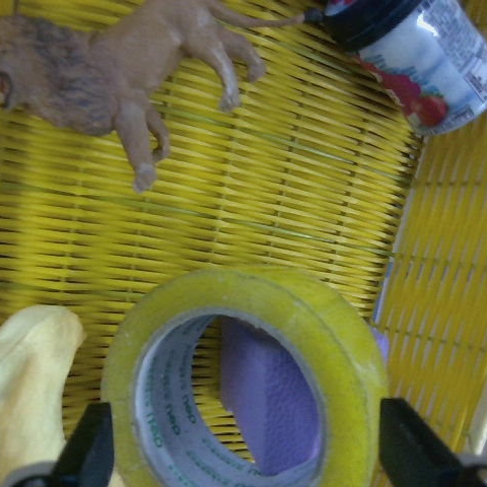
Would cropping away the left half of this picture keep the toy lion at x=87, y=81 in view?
no
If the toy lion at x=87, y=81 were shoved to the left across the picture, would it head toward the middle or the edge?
the edge
